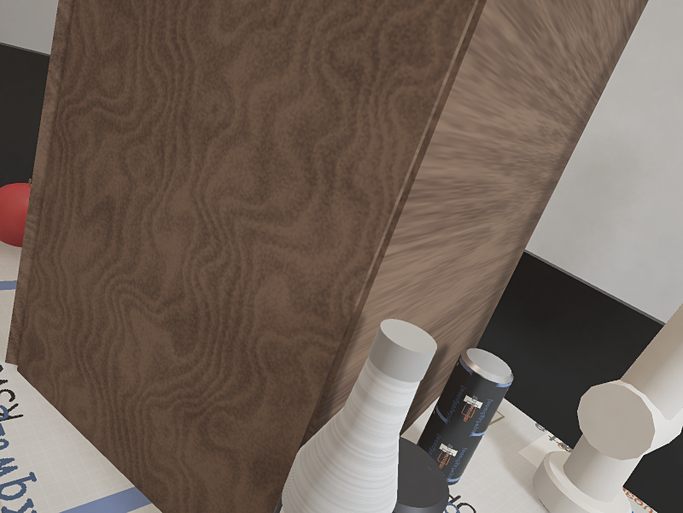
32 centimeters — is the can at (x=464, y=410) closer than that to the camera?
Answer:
no
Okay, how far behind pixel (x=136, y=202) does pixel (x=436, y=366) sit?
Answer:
approx. 19.8 centimeters
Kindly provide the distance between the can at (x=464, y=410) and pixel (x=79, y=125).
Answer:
approx. 40.3 centimeters
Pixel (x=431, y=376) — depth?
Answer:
approx. 56.2 centimeters
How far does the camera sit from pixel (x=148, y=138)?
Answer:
approx. 34.6 centimeters
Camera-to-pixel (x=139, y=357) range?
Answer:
approx. 38.0 centimeters
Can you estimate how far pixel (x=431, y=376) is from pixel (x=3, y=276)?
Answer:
approx. 49.2 centimeters
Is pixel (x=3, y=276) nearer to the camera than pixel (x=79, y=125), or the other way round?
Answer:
pixel (x=79, y=125)
